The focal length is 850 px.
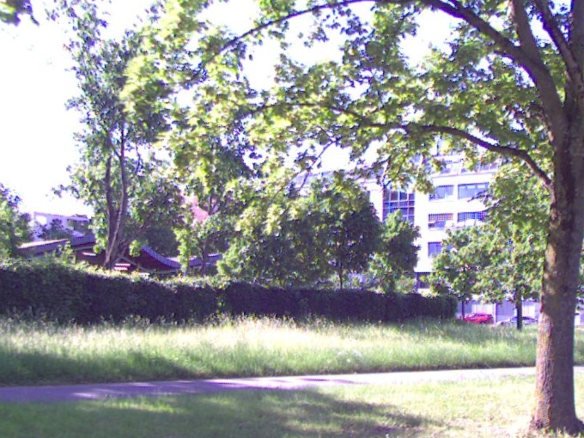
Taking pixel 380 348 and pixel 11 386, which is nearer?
pixel 11 386

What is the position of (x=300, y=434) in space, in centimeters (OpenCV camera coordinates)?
(9, 225, 912)

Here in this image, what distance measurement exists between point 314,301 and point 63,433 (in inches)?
1388

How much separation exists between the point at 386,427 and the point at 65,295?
71.1ft

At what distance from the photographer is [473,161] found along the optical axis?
16.3 metres

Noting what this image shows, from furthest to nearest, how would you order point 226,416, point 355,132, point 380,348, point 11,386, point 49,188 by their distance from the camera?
point 49,188, point 380,348, point 11,386, point 355,132, point 226,416

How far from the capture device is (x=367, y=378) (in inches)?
590

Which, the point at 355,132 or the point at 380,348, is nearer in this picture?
the point at 355,132

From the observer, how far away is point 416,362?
1963cm

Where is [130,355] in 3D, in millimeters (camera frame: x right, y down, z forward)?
(-2987, 2446, 15634)

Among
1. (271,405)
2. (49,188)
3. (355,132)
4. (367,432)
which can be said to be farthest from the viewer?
(49,188)

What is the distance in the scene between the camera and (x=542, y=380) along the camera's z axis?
9884 millimetres

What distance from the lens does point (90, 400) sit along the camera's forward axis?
11.1 m

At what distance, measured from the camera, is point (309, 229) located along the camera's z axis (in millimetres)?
46801

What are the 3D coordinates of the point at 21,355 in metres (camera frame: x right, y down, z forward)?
(-4.58, 2.22, 14.25)

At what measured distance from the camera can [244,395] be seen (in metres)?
12.1

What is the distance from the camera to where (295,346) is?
64.1 ft

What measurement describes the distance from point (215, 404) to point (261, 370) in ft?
18.8

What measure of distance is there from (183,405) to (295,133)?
16.7 feet

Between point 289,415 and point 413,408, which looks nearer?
point 289,415

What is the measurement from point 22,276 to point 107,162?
323 inches

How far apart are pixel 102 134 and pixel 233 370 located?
65.4ft

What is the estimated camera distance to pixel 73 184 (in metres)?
47.1
